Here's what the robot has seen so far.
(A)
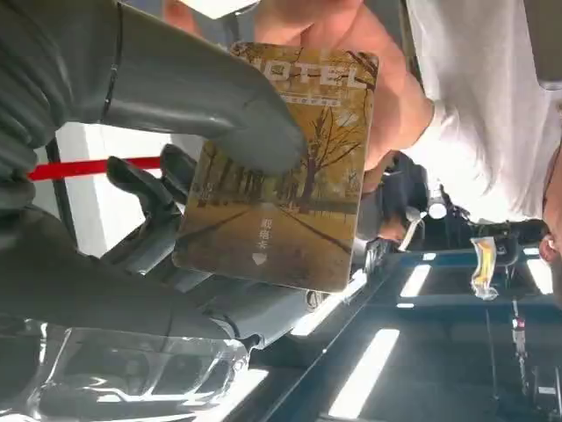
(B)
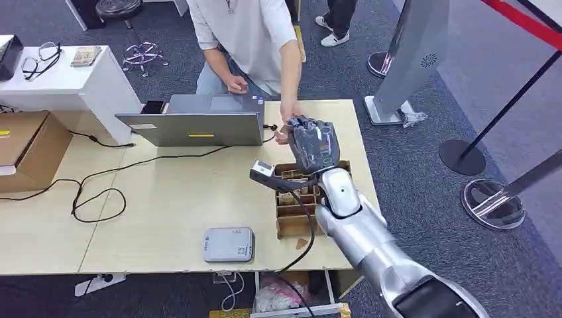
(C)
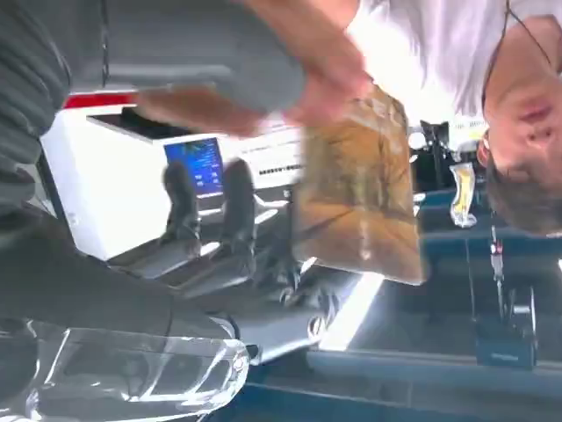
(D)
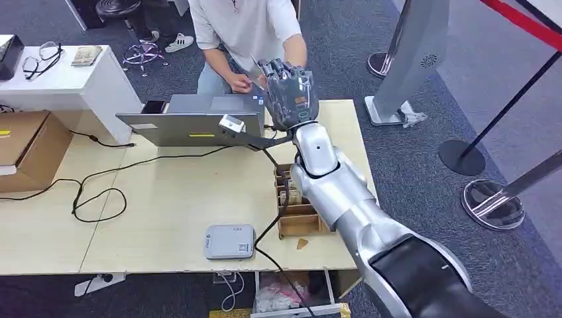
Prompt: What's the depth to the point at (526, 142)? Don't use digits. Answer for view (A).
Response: Sixty-three centimetres.

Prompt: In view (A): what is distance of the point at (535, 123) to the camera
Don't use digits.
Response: Sixty-two centimetres.

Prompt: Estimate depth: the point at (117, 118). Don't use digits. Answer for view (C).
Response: One hundred twenty-nine centimetres.

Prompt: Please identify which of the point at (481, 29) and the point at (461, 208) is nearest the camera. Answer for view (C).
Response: The point at (481, 29).

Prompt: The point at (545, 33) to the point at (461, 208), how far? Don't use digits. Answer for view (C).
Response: One hundred twenty-seven centimetres.

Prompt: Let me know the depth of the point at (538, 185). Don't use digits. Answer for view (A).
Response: Sixty-four centimetres.

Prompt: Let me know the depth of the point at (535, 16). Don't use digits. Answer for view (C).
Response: Fifty-seven centimetres.

